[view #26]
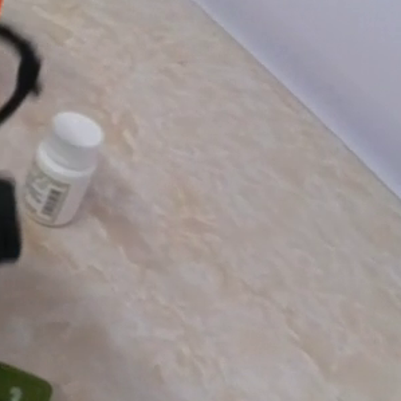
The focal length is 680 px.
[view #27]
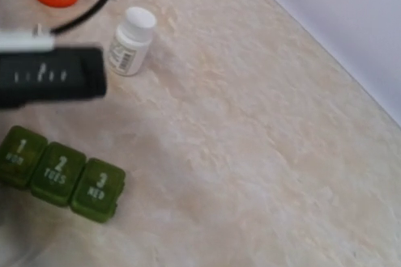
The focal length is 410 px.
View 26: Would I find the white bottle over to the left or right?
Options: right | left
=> left
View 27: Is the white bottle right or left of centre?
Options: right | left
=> left
